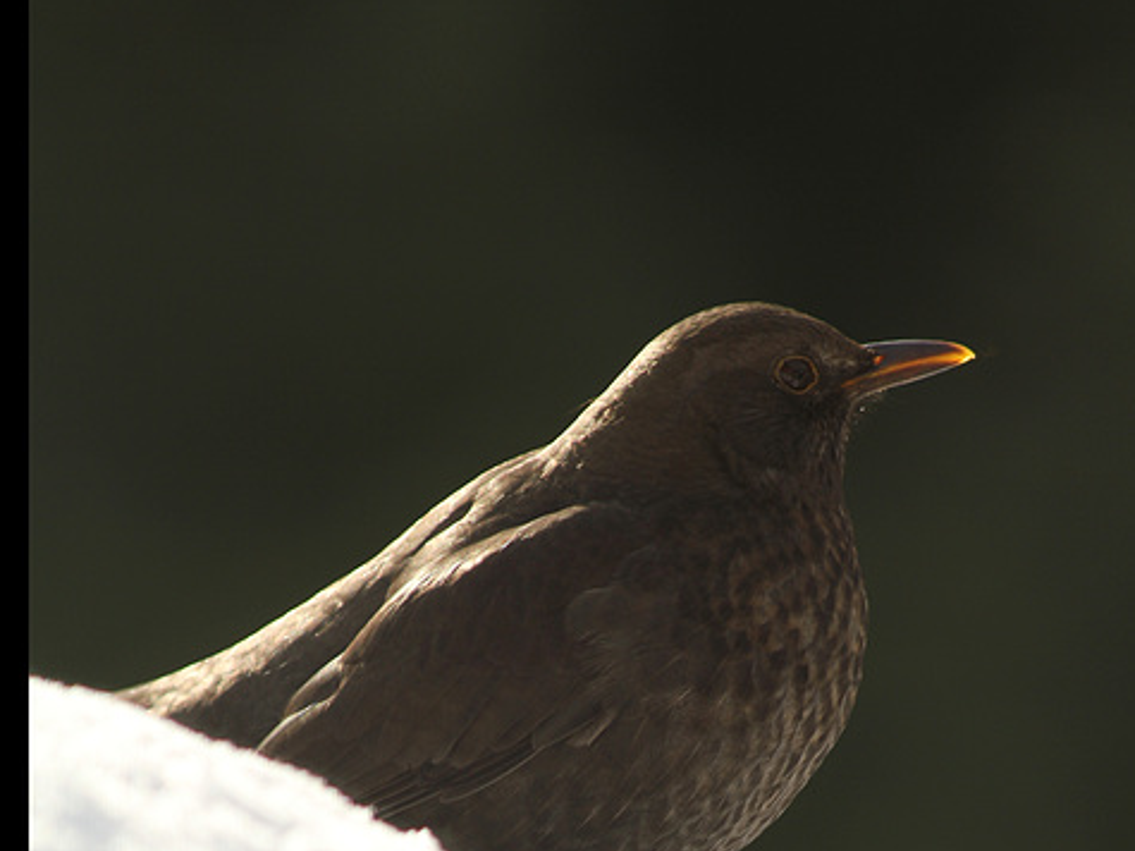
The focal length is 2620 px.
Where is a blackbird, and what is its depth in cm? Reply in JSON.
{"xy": [596, 627], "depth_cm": 50.6}
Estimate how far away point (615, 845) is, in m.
0.50
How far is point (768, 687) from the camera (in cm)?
50.5
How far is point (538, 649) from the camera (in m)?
0.51
